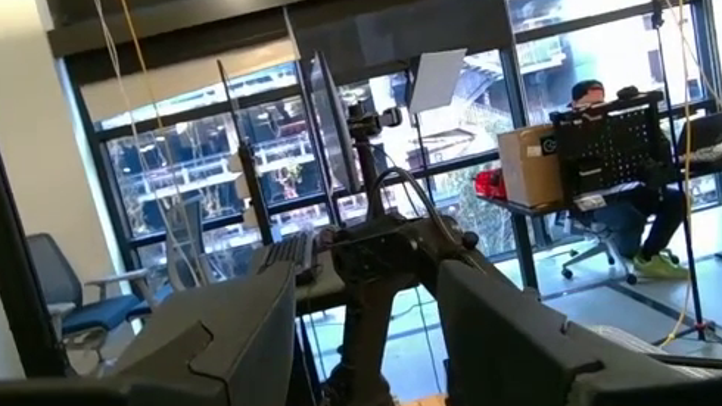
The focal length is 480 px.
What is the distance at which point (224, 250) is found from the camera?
11.606 feet

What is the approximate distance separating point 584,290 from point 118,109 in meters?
3.38

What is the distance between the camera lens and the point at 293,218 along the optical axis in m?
3.58

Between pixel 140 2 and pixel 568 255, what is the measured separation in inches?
139.07

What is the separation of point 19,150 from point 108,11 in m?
1.14

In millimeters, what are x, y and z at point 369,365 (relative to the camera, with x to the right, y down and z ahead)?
(9, 191, 564)

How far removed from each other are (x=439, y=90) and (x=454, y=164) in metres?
0.60

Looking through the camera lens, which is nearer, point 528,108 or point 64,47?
point 64,47

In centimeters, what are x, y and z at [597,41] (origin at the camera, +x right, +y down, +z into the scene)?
(174.9, -119.8, 363.0)

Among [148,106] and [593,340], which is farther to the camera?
[148,106]

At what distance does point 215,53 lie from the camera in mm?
3361

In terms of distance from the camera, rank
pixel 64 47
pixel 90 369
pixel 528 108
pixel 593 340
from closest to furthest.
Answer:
1. pixel 593 340
2. pixel 90 369
3. pixel 64 47
4. pixel 528 108

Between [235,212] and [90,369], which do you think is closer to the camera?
[90,369]

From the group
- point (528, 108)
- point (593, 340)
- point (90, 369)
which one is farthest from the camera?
point (528, 108)

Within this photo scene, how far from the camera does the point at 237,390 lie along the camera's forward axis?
6.1cm

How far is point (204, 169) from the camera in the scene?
11.458 ft

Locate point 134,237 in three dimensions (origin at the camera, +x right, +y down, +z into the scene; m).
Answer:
(-1.704, 0.261, 3.483)

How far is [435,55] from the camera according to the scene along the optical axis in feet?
10.12

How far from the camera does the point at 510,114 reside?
364.6cm

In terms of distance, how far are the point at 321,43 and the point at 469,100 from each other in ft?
3.83

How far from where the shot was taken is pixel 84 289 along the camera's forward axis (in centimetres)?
315.5

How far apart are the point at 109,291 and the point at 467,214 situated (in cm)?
263.9

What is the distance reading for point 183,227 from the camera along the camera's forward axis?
3.18 metres
